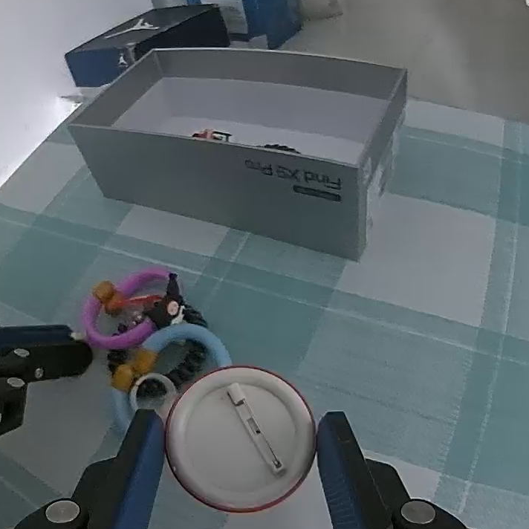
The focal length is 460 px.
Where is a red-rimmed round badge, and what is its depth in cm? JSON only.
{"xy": [240, 434], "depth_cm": 12.0}
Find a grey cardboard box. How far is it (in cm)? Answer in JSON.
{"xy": [335, 112], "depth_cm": 26.8}
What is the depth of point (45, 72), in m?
0.966
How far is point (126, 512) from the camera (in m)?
0.080
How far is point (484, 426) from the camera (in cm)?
16.9
